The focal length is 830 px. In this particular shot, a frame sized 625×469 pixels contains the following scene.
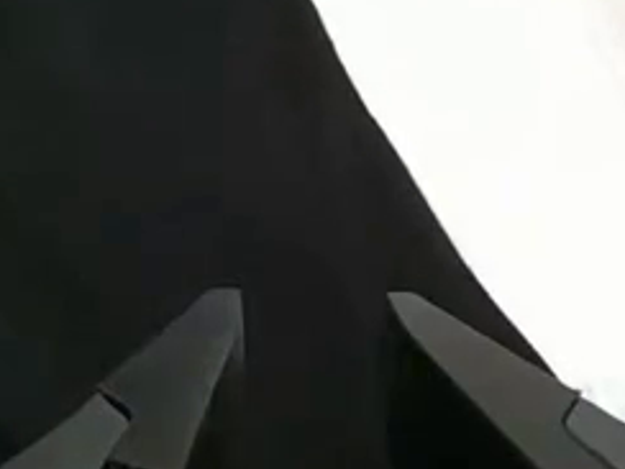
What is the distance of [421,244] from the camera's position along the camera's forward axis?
19.8 centimetres

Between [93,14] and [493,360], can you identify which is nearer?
[493,360]

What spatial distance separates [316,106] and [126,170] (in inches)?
1.99

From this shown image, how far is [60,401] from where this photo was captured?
0.546 ft

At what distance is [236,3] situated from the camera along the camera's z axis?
218mm

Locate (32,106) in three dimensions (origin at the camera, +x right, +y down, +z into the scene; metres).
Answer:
(-0.069, -0.031, 0.196)

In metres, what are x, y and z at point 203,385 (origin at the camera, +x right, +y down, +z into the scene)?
(-0.010, 0.014, 0.077)

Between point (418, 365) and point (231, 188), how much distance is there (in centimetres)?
11.4

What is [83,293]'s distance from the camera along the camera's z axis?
0.587ft

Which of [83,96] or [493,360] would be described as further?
[83,96]

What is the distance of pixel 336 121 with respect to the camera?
20.8 centimetres

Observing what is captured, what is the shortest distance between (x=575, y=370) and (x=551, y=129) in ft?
0.225

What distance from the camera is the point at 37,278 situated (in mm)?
179

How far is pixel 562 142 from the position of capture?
0.226m

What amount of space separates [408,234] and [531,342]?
0.118 feet

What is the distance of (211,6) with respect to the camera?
217 mm

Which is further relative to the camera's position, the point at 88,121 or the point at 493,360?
the point at 88,121

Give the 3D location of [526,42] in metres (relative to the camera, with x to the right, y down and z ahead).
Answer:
(0.061, -0.056, 0.244)

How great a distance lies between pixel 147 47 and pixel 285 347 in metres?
0.086

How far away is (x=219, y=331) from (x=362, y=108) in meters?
0.132

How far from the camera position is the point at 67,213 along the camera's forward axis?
7.37 inches
